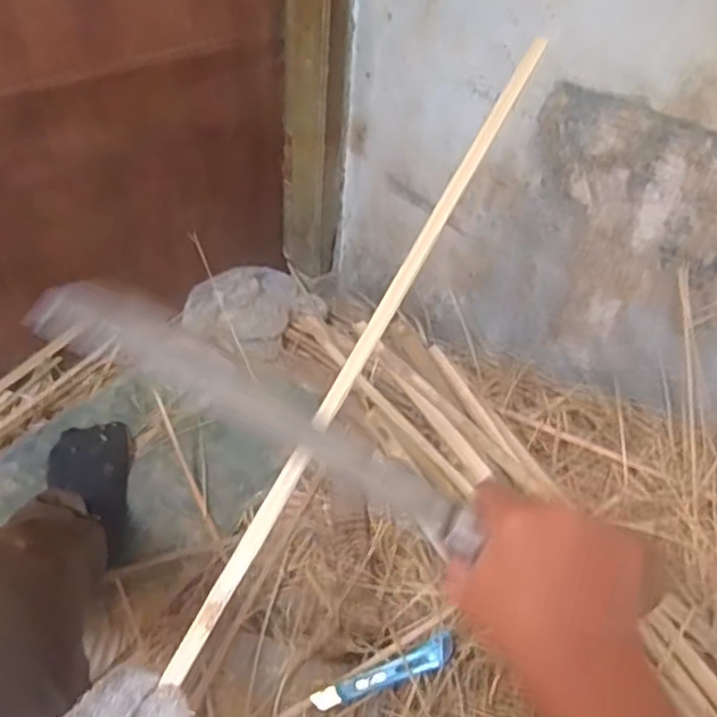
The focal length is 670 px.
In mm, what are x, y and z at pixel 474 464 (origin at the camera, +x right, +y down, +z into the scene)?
(162, 149, 943)

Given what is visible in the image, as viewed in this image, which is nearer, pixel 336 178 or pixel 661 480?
pixel 661 480

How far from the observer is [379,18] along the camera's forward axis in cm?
104.7

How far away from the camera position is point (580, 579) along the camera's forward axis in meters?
0.352

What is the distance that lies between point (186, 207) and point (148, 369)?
0.926ft

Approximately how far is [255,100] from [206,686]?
34.84 inches

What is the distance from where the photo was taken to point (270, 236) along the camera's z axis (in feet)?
4.467

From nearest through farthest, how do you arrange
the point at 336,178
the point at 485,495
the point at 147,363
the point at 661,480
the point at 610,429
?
1. the point at 485,495
2. the point at 661,480
3. the point at 610,429
4. the point at 147,363
5. the point at 336,178

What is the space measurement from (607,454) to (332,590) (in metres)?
0.422

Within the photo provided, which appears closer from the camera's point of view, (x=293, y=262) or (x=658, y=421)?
(x=658, y=421)

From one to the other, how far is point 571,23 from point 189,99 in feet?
1.900

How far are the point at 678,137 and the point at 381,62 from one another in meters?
0.498

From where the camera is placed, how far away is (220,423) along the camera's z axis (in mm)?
988

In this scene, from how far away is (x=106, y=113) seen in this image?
101.1 centimetres

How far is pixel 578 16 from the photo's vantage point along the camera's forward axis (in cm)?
81.4

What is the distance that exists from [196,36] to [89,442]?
2.036ft

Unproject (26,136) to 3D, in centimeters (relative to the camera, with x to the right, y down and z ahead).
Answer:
(-47.3, -31.7, 95.8)

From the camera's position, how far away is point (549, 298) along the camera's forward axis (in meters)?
1.029

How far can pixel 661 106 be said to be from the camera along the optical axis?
78.9cm

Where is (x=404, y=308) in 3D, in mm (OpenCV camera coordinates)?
(86, -93, 1258)

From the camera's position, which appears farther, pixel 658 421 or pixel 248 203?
pixel 248 203

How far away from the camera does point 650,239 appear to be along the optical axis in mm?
868

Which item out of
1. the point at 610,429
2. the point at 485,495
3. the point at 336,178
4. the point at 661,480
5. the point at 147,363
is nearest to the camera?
the point at 485,495
